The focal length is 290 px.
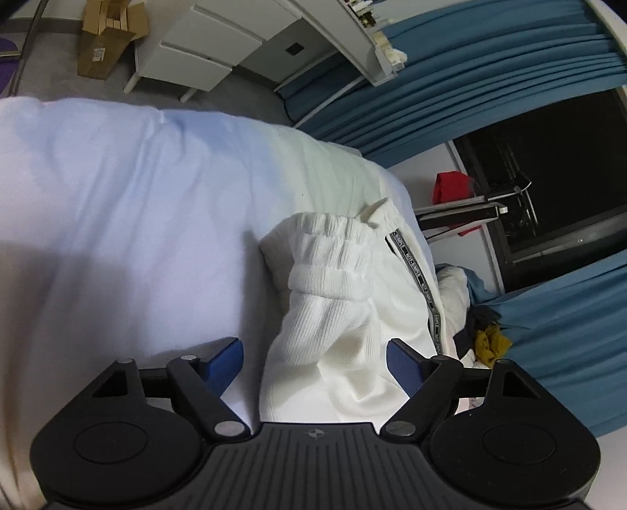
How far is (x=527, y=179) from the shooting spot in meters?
1.159

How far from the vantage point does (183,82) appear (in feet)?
3.120

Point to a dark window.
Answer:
(557, 177)

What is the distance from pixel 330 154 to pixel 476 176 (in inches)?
68.33

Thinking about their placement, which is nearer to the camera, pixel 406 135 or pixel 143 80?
pixel 143 80

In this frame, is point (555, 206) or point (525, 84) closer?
point (525, 84)

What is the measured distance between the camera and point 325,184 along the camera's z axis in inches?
14.29

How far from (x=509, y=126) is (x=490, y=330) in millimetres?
1438

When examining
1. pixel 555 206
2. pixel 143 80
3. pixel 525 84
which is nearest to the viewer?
pixel 143 80

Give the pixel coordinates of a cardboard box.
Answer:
(106,39)

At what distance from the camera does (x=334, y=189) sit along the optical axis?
15.23 inches

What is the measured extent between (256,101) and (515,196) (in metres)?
1.690

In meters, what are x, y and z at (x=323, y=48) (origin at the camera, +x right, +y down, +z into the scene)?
(0.050, -1.561, 1.592)

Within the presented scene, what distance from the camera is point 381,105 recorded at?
5.590 feet

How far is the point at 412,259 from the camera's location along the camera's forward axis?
45.6cm

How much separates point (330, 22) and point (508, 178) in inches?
61.06

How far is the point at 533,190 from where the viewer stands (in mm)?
1582

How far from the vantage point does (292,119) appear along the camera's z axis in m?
1.956

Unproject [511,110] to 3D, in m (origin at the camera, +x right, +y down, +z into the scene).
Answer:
(1.275, -1.054, 1.368)
